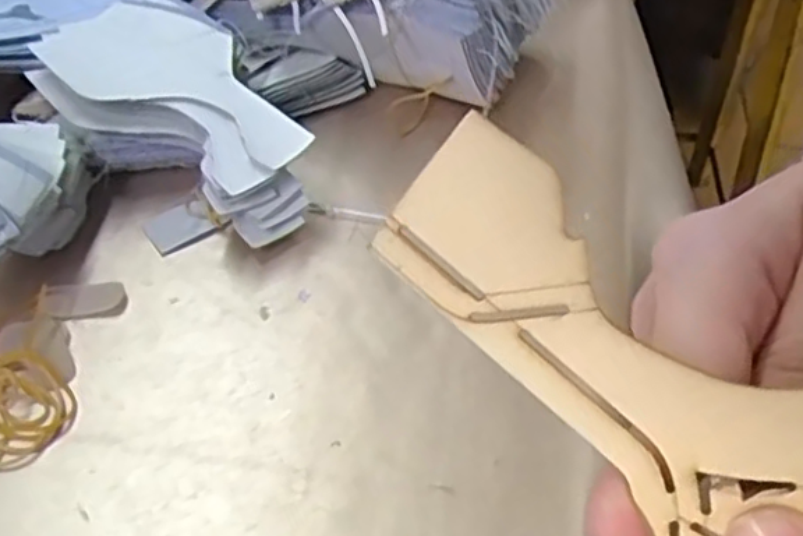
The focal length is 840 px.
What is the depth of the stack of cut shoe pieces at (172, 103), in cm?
47.2
